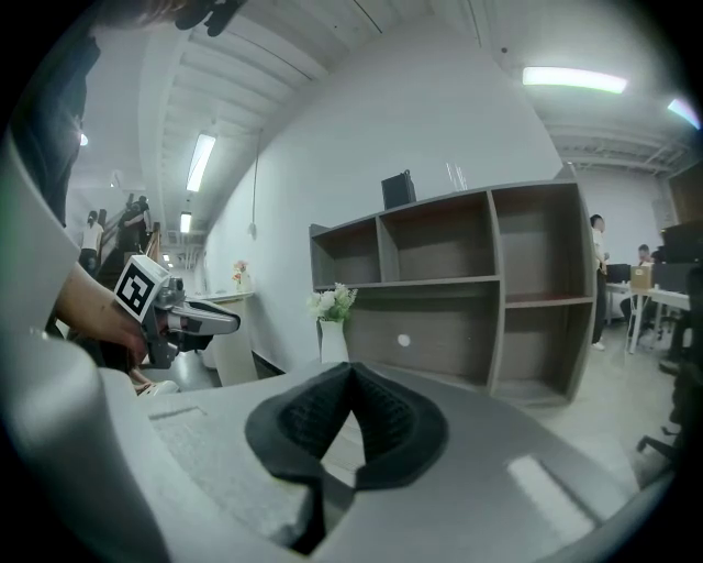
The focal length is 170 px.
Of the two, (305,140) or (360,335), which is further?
(305,140)

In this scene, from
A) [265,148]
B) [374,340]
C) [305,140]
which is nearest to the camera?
[374,340]

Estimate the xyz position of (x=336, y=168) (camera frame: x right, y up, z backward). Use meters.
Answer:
(-0.086, 0.618, -0.810)

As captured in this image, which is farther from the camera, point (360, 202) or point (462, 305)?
point (360, 202)

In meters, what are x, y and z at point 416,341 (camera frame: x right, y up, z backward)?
(0.245, -0.229, -0.585)

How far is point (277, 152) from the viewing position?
3.990 ft

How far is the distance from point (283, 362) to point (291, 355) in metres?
0.180

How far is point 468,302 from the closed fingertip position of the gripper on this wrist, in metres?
0.534

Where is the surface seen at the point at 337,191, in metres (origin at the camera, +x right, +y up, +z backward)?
(-0.077, 0.472, -0.815)

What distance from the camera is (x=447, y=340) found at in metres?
0.518

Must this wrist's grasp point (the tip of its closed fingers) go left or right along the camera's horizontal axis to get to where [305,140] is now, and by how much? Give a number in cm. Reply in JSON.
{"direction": "left", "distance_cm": 33.0}

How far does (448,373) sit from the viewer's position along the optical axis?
1.678ft

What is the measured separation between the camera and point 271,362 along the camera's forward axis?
1.411 meters

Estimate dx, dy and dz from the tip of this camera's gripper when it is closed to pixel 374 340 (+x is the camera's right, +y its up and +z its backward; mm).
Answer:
(102, -207, -591)

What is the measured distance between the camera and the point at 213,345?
3.166ft

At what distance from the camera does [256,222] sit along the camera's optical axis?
1436 mm

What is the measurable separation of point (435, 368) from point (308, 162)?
4.410 ft

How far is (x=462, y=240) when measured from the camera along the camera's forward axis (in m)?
0.468

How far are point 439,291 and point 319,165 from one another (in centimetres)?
97.4

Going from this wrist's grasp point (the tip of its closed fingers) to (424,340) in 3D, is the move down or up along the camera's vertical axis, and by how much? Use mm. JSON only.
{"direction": "down", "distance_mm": 168}

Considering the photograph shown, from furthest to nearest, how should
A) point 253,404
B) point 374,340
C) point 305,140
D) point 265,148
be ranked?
point 265,148, point 305,140, point 374,340, point 253,404

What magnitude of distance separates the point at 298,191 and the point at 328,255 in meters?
0.607

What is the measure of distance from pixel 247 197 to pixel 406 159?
180.8 centimetres

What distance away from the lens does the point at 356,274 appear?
2.362ft

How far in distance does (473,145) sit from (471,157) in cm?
5.6

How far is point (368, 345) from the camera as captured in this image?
71.5 cm

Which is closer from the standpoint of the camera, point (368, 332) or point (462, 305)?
point (462, 305)
